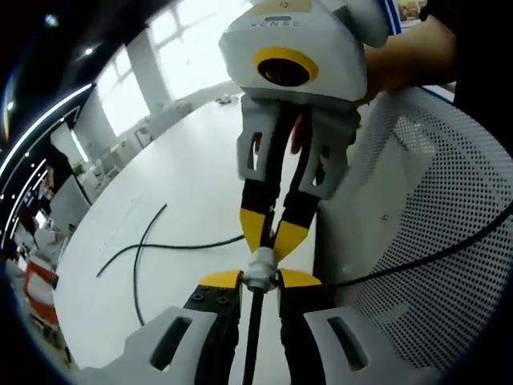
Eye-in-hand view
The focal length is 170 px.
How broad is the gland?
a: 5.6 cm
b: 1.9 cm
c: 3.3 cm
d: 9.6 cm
b
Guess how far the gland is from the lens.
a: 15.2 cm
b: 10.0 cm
b
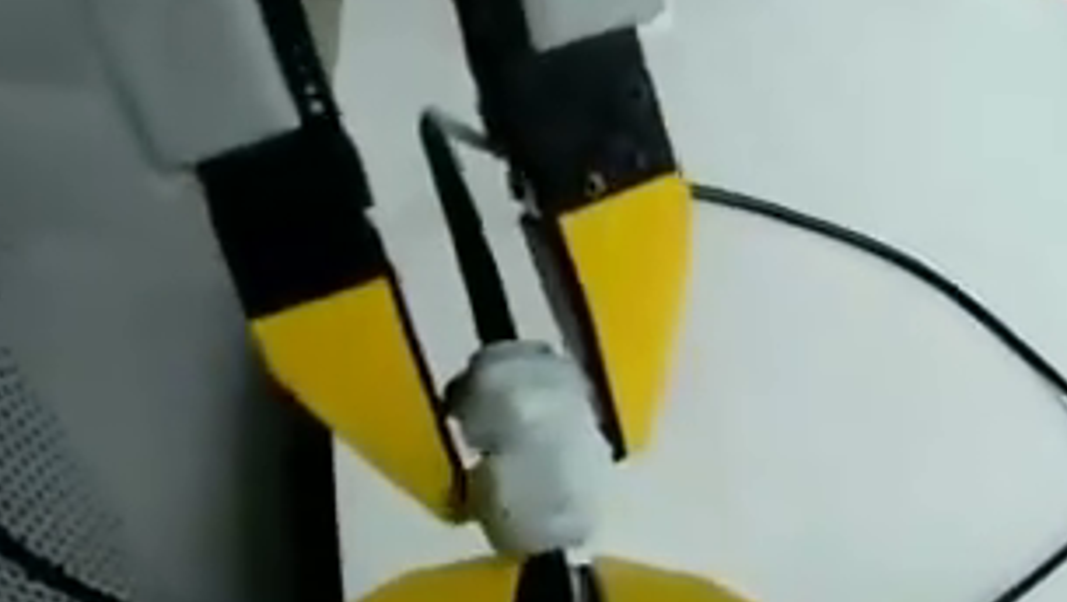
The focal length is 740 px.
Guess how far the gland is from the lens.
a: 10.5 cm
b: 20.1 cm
a
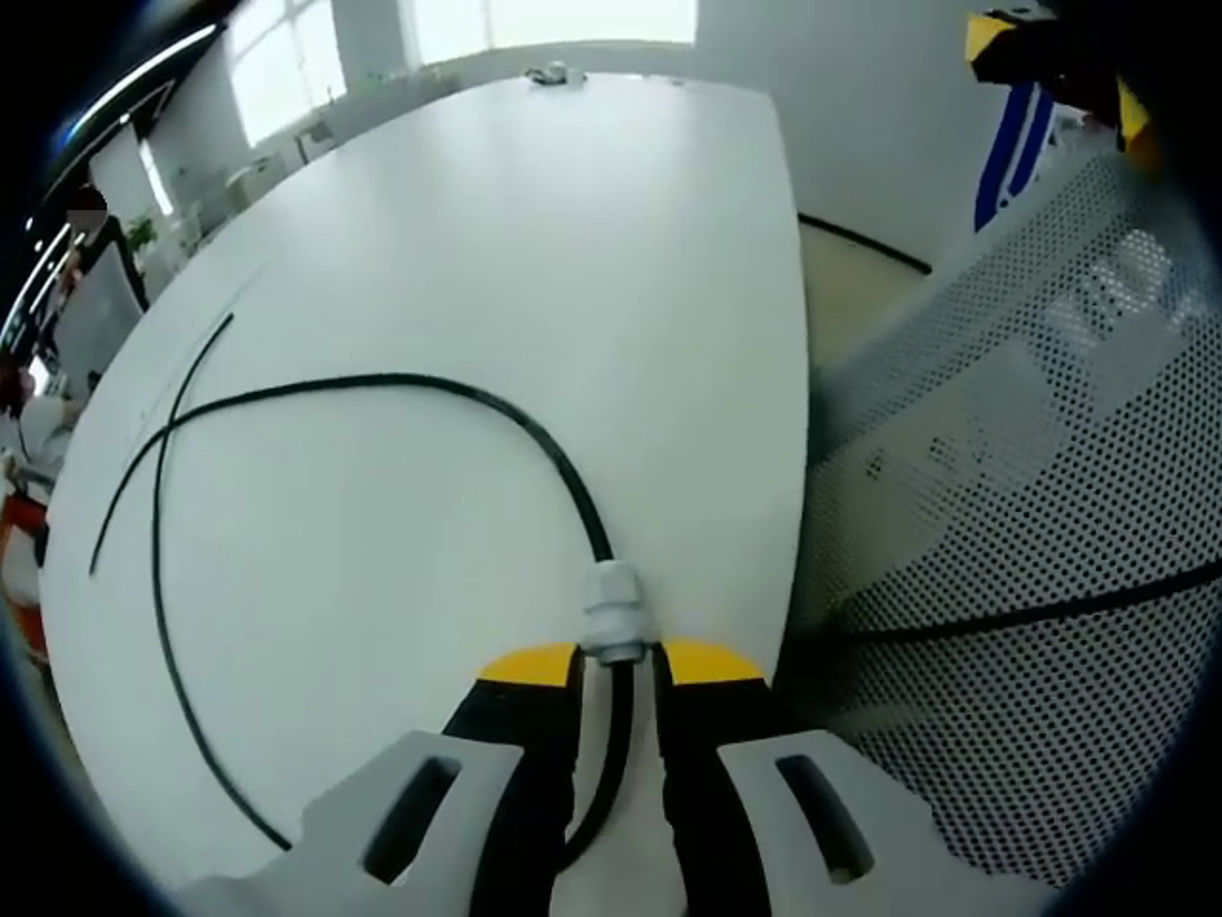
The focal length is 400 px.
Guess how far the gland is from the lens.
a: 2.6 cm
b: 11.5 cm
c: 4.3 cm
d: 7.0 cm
b
